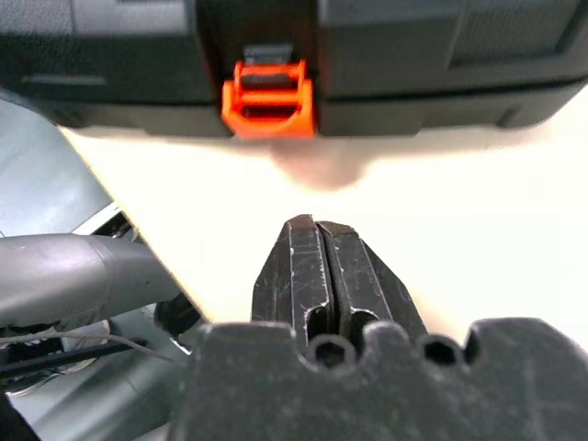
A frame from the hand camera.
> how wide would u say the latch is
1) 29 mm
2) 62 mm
1)
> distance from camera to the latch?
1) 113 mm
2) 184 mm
1)
